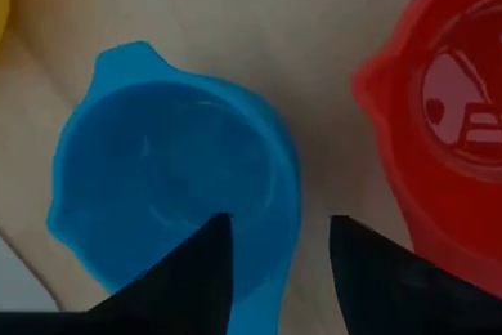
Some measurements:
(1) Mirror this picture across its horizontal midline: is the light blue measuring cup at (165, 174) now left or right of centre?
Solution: left
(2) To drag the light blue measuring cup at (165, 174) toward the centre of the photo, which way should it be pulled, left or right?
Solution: right
